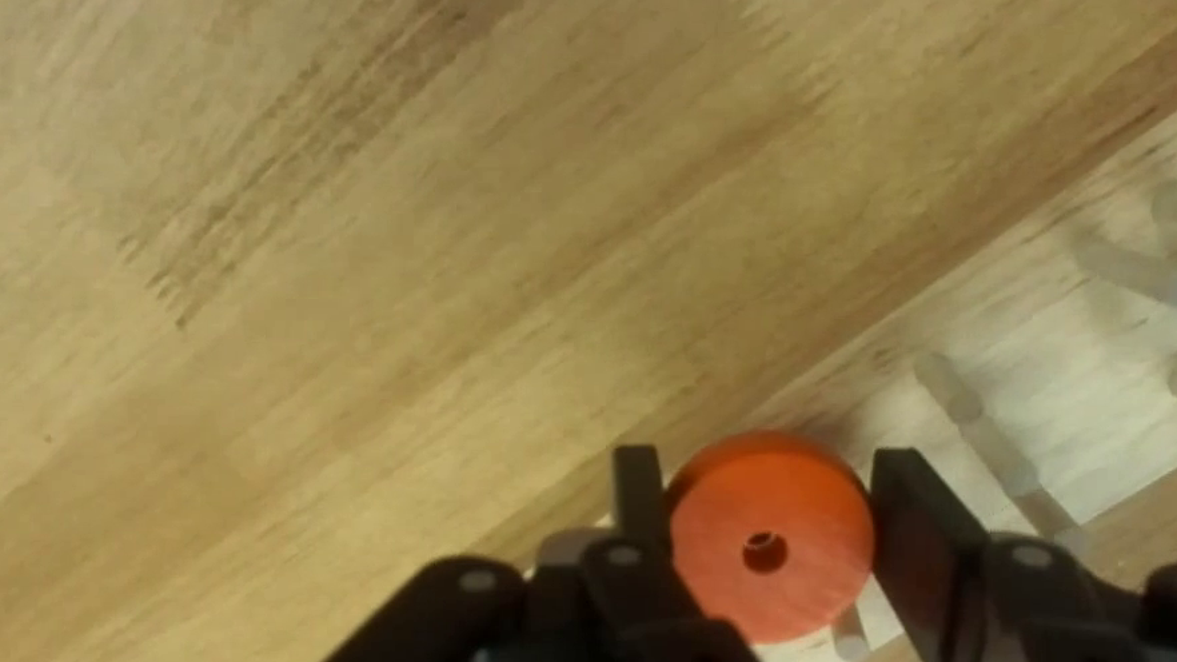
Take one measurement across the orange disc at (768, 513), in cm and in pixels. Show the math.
Physical size ≈ 3.6 cm
Endpoints: (760, 431), (783, 642)
Apparent size = sqrt((783 - 760)^2 + (642 - 431)^2) = 212 px
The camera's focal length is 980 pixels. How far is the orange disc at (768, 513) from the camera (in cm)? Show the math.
Depth = focal length * physical size / apparent size = 980 * 3.6 / 212 = 16.6 cm
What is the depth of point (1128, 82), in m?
0.174
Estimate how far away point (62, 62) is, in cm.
20.0
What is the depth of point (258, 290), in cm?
20.7
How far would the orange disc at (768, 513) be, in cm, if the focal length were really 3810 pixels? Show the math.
Depth = focal length * physical size / apparent size = 3810 * 3.6 / 212 = 64.7 cm
